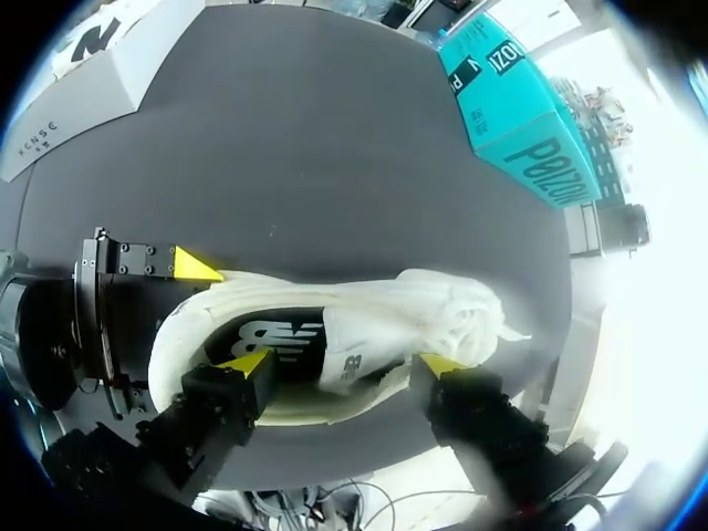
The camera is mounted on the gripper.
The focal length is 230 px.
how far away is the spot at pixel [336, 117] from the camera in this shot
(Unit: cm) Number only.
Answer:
20.8
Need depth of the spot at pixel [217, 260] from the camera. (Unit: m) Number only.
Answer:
0.164
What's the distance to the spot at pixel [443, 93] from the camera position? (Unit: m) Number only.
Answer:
0.278
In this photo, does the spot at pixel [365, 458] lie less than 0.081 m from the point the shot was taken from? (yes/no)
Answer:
no
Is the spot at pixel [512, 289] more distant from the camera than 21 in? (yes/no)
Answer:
no
